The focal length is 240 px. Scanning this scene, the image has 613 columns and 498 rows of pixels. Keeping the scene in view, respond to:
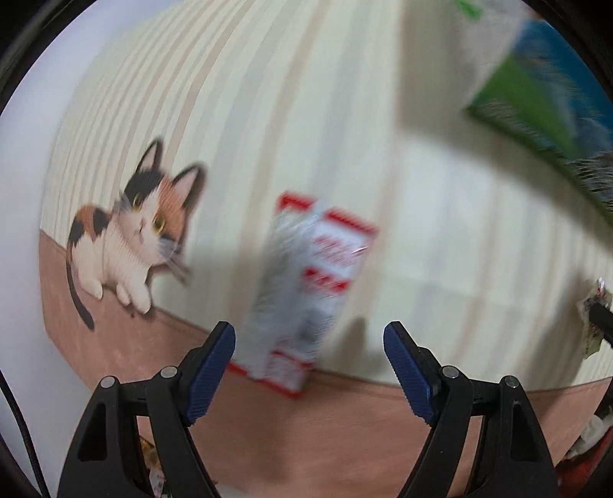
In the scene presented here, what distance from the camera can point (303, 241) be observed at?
14.4 cm

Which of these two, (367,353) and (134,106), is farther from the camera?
(134,106)

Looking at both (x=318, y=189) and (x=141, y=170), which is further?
(x=141, y=170)

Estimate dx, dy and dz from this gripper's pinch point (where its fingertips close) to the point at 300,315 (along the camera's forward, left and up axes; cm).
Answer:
(1.5, 0.4, 0.0)

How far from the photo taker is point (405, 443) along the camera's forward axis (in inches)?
5.41

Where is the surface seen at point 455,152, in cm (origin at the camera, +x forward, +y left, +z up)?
(12.5, -10.1, 7.3)

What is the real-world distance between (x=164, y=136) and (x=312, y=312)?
0.647 ft

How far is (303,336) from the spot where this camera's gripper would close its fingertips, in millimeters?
21

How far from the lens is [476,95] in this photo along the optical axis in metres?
0.101

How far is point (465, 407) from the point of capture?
0.162 ft

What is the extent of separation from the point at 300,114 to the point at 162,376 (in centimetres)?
17.1

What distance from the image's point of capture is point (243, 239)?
0.503ft

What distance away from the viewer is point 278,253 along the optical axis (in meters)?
0.147

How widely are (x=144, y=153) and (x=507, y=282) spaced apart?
12.73 inches

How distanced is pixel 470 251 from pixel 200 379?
6.41 inches

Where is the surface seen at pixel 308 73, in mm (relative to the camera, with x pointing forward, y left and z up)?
(141, -1, 145)

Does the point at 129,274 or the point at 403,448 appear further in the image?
the point at 129,274

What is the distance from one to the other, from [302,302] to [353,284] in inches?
1.31

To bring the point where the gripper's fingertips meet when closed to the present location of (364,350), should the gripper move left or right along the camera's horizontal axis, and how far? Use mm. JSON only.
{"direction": "right", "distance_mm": 37}

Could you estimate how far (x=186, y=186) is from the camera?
16.0cm

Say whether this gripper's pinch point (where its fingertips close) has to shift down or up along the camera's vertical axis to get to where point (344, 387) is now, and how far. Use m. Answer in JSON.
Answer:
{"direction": "down", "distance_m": 0.054}

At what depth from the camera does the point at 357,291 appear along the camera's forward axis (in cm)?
14.0

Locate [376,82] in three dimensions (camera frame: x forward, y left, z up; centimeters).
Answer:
(13.4, -5.1, 13.3)

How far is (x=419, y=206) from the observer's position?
0.132m

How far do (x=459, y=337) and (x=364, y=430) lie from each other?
0.099 metres
